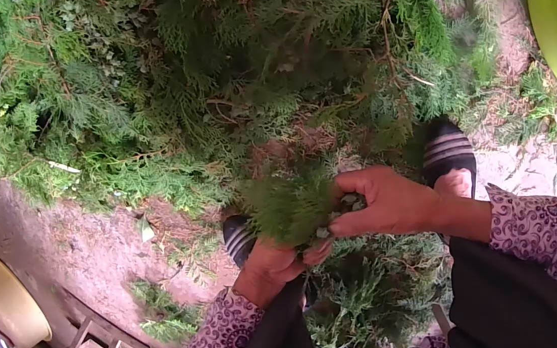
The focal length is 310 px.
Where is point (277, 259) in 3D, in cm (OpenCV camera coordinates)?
(-0.2, 9.7, 34.1)

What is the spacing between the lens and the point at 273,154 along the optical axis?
0.520m

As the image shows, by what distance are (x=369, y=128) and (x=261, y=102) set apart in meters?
0.180

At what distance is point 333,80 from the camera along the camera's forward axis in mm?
430

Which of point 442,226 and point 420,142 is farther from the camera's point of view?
point 420,142

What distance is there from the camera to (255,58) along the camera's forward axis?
1.241ft

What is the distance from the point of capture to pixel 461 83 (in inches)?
16.65

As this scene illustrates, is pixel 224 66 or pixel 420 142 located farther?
pixel 420 142

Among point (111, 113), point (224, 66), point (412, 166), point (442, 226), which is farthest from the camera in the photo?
point (412, 166)

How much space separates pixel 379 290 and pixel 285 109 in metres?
0.379

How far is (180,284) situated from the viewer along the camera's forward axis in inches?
26.01

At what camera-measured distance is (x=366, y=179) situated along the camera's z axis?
29.7 centimetres

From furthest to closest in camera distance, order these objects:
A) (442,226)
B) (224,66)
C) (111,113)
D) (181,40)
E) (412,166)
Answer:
(412,166), (111,113), (224,66), (181,40), (442,226)

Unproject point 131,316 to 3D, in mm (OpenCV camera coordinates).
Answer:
(-415, 414, 746)

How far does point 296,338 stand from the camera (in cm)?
34.8

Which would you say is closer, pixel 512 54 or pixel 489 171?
pixel 512 54

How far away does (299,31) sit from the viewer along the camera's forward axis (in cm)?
28.2

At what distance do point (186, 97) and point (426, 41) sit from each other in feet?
1.149

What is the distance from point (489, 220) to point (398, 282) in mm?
337

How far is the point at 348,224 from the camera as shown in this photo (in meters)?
0.298

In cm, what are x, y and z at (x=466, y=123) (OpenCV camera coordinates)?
(31.6, -7.7, 44.9)

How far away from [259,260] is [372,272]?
0.941 ft

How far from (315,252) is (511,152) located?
419 mm
